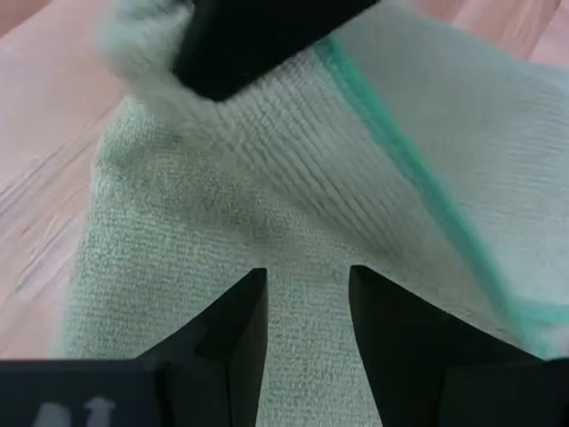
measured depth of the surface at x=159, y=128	5.3 inches
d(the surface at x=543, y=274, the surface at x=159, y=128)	6.5 inches
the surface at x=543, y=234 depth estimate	6.6 inches
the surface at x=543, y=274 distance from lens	6.4 inches
